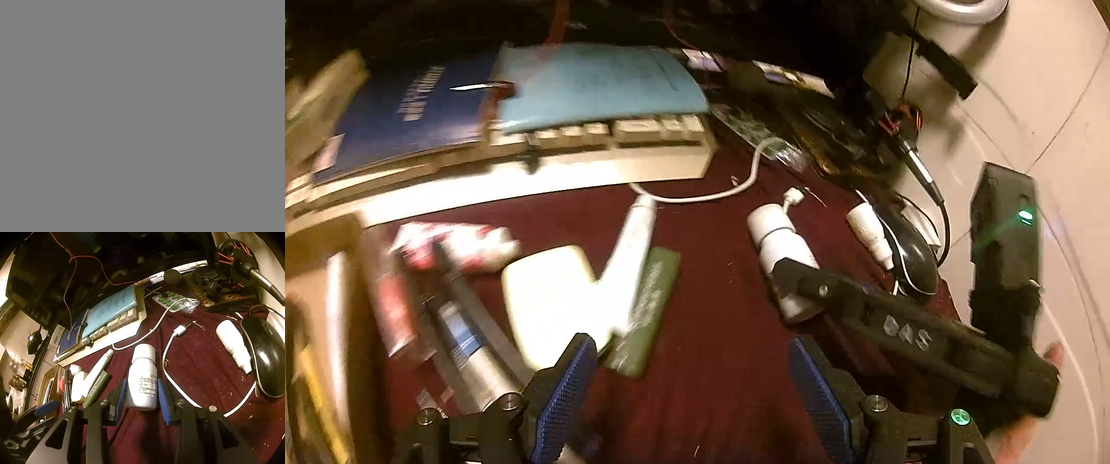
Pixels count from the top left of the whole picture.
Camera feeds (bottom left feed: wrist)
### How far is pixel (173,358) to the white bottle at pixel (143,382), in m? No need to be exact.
Straight line: 0.05 m.

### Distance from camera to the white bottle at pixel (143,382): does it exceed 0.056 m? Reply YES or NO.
YES

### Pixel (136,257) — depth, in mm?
Approximately 194 mm.

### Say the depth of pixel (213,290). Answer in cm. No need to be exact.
It's roughly 11 cm from the lens.

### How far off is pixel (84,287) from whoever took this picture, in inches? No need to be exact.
The depth is 10 in.

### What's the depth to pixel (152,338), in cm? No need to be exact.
18 cm or so.

